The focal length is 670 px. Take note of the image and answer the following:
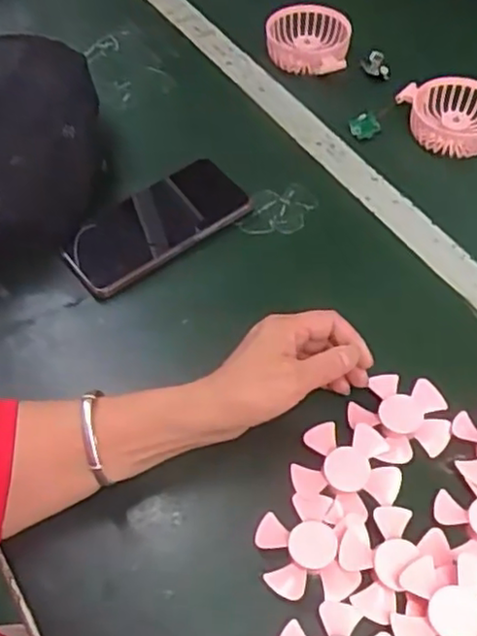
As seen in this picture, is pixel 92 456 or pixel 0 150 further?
pixel 0 150

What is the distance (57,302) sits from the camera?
0.56 m

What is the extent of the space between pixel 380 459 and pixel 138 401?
6.78 inches

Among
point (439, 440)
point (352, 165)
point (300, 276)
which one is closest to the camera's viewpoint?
point (439, 440)

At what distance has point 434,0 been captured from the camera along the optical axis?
0.86m

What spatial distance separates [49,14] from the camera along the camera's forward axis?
80.2 centimetres

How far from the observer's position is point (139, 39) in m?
0.75

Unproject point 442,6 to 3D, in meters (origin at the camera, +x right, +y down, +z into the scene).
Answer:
(0.250, -0.378, 0.858)

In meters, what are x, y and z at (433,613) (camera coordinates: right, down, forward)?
(0.115, 0.174, 0.376)

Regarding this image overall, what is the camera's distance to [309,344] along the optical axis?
47.2cm

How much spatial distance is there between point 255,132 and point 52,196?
20.5 centimetres

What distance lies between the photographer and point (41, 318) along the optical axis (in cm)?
54.8

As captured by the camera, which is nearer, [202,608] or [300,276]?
[202,608]

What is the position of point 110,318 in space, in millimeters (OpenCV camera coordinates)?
(-104, 2, 547)

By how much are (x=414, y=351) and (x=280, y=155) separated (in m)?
0.24

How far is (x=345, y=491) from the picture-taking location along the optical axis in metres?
0.44

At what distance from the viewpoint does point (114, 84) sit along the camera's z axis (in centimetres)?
71.2

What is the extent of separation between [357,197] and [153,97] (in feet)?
0.81

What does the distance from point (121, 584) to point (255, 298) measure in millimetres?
248

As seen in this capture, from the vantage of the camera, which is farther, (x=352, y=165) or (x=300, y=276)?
(x=352, y=165)

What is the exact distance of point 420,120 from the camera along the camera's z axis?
657mm

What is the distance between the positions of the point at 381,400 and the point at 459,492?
0.277 feet

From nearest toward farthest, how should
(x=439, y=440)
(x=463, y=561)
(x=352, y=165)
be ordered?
(x=463, y=561) → (x=439, y=440) → (x=352, y=165)
